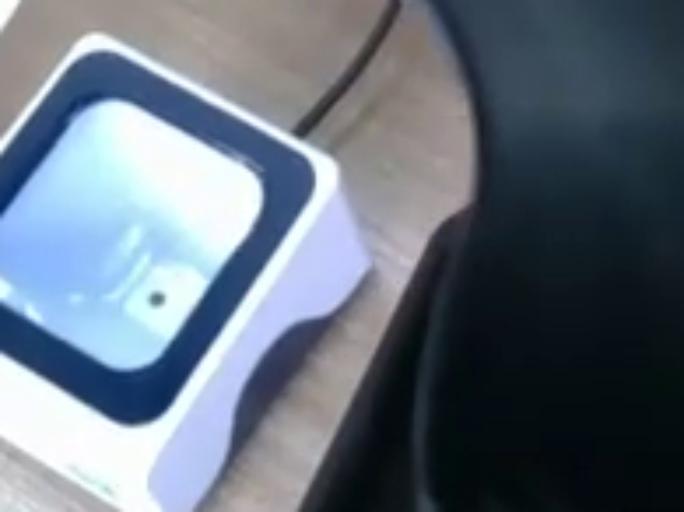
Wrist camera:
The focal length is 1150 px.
Out of pixel (15, 103) and pixel (208, 366), which one is the farther away? Answer: pixel (15, 103)
the camera and pixel (363, 215) more than 80 centimetres apart? Answer: no
I want to know how far pixel (391, 36) is from the camera. (in cm) Answer: 44.5 centimetres
Pixel (170, 184) is how far from the camera, in cm? Answer: 35.1 centimetres
Say the depth of pixel (22, 50). (in cm) Answer: 45.9 centimetres
I'd like the distance from the camera to pixel (82, 229). (in cm) Answer: 35.2 centimetres
